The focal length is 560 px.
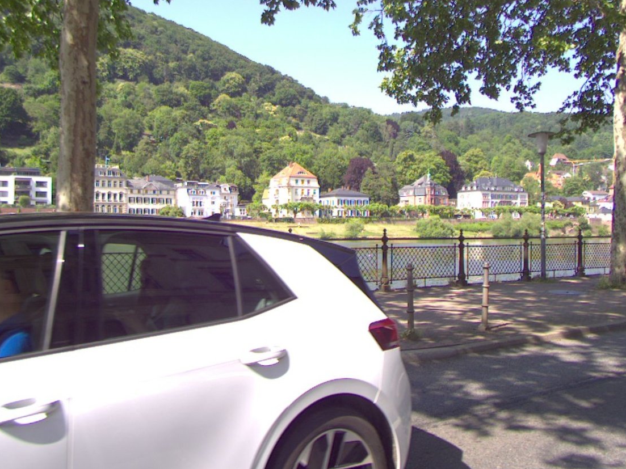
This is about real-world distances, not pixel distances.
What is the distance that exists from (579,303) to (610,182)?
4.60 meters

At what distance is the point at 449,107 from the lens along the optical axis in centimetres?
1655

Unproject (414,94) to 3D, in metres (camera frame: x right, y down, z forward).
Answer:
(2.79, -3.78, 16.07)

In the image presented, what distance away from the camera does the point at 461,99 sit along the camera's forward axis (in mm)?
16918

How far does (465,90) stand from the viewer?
14888mm

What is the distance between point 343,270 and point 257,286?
0.66 meters

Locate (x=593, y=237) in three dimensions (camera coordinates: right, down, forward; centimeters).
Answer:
(812, 8, 1753)

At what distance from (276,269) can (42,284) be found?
1.26m

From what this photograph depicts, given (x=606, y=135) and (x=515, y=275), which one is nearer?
(x=606, y=135)

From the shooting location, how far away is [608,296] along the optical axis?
1127 cm

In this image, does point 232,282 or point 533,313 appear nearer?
point 232,282

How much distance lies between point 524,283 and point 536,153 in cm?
353

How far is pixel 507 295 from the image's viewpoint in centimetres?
1120

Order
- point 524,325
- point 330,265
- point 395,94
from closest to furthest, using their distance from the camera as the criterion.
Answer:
point 330,265 < point 524,325 < point 395,94

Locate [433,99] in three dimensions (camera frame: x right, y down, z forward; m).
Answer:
(3.18, -3.50, 15.46)

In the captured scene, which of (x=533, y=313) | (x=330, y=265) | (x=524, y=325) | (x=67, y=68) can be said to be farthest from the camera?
(x=533, y=313)

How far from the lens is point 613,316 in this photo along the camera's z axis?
29.7 feet

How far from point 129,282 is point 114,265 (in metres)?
0.13

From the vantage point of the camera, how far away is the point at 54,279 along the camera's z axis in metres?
2.85

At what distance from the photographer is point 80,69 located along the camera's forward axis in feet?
21.1

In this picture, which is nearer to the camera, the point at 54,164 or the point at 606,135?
the point at 54,164

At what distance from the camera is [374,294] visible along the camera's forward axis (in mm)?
2870

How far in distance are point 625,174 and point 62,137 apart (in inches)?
487
